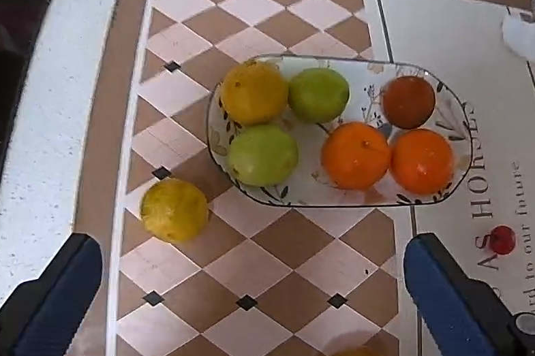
- Edge to edge, how wide is the yellow fruit near (174, 211)?
- Around 2.3 inches
- Of the two, the plate near (442, 196) and the table near (459, 12), which one is farther back?
- The table
- How far from the camera would you say the yellow fruit near (174, 211) is?
- Around 13.0 inches
